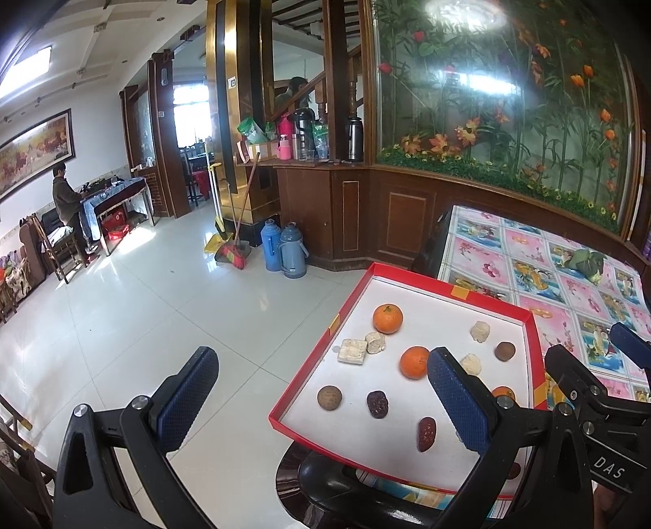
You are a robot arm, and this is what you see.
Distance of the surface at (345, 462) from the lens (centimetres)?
15.3
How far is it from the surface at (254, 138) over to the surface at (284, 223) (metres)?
0.685
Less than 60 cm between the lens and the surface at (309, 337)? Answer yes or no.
No.
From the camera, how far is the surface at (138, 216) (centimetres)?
308.5
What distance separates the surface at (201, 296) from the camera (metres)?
1.606
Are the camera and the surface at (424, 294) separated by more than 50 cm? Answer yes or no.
No.
